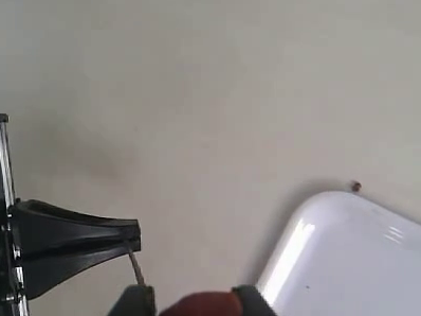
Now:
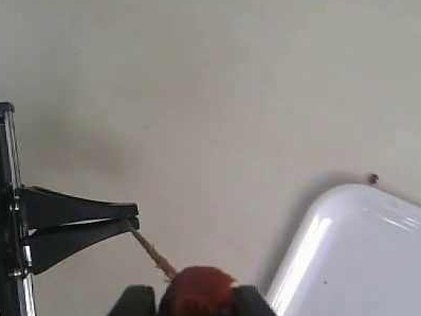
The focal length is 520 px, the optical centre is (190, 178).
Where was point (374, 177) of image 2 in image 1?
[357, 185]
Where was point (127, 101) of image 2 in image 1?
[118, 104]
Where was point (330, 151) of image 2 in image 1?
[316, 158]
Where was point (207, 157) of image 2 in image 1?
[196, 161]
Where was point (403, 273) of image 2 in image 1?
[383, 279]
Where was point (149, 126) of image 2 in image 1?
[140, 130]
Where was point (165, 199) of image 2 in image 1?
[153, 202]
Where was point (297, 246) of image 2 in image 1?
[281, 251]
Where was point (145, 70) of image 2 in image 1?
[137, 74]
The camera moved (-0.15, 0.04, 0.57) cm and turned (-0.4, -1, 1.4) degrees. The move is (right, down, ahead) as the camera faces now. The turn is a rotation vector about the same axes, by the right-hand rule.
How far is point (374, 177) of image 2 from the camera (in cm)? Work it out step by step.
In image 1: (357, 185)
Lens distortion: small
Corrected for the turn = (357, 185) rotated by (0.4, 1, -1.4) degrees = (367, 177)
Parallax in x = 367 - 374 = -7 px, too small to triangulate
Estimated depth ≈ 30.4 cm
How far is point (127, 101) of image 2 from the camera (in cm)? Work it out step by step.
In image 1: (118, 104)
Lens distortion: small
Corrected for the turn = (118, 104) rotated by (0.4, 1, -1.4) degrees = (125, 102)
Parallax in x = 125 - 127 = -2 px, too small to triangulate
Estimated depth ≈ 49.2 cm
